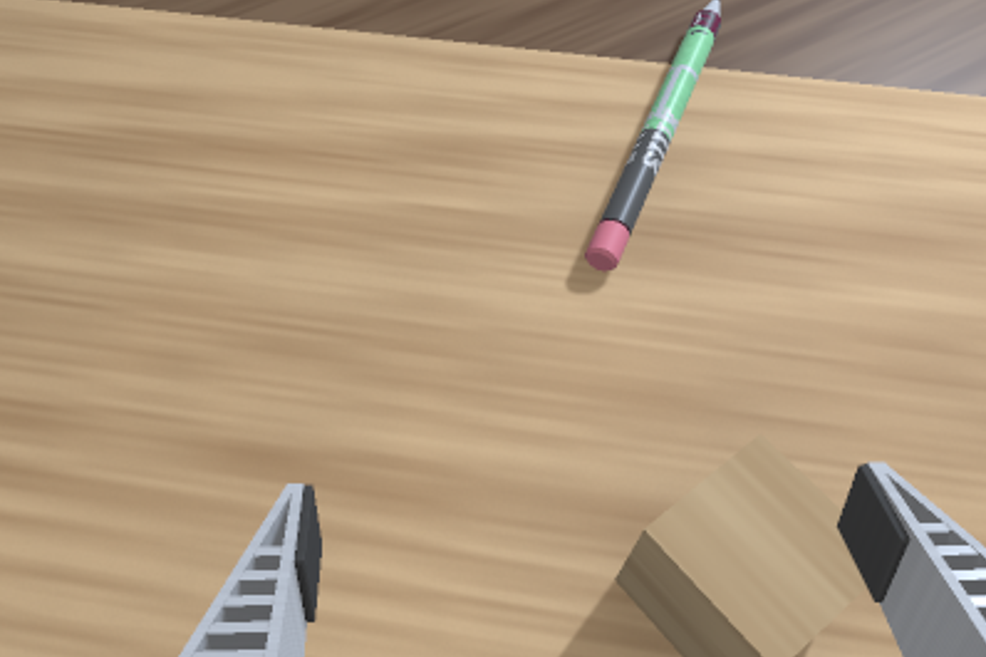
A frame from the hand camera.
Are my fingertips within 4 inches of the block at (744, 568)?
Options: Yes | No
Yes
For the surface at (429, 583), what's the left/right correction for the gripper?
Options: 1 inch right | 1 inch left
1 inch left
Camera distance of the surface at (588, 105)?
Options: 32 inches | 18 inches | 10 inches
10 inches
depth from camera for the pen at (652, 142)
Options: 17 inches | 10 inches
10 inches
